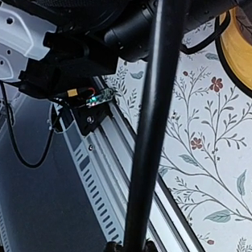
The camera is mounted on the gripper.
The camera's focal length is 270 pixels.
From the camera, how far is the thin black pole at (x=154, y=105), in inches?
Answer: 2.0 in
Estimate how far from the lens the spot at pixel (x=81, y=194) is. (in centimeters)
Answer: 45.4 cm
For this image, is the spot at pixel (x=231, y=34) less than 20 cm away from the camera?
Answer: No
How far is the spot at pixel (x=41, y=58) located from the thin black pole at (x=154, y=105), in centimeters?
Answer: 21.1 cm
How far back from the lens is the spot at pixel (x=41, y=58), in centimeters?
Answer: 23.6 cm
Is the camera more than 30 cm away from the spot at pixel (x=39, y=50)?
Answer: No
